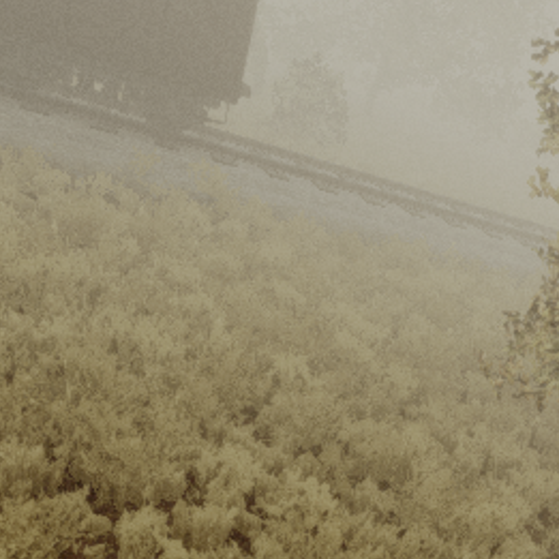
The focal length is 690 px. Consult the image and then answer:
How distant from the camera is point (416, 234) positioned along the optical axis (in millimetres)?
14435

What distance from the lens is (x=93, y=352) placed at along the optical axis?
6694 millimetres

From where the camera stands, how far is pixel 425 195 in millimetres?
17384

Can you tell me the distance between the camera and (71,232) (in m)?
9.82

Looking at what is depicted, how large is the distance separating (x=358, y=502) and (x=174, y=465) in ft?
5.18

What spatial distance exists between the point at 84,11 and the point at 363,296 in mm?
6018

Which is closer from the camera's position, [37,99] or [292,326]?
[292,326]

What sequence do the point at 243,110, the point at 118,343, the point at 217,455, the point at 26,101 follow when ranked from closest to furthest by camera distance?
the point at 217,455 → the point at 118,343 → the point at 26,101 → the point at 243,110

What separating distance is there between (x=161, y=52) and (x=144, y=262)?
4150 mm

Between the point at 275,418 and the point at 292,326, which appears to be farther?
the point at 292,326

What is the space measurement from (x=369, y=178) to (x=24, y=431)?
1264 centimetres

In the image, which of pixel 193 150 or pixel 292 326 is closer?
pixel 292 326

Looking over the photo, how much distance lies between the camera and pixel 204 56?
12.9m

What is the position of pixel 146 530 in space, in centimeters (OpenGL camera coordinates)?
(-91, -174, -474)

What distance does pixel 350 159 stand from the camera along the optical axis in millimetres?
20237

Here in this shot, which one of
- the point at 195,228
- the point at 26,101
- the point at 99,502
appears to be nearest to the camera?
the point at 99,502

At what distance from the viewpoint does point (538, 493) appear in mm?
6149

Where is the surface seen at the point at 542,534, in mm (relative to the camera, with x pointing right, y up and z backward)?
(2613, -2515, -6173)

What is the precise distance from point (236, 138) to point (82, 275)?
326 inches

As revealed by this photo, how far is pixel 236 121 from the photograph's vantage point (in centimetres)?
2066

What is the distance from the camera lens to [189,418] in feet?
19.5

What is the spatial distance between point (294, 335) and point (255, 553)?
3.22 m

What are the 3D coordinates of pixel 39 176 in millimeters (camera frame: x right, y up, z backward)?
(-3160, 1235, -10986)
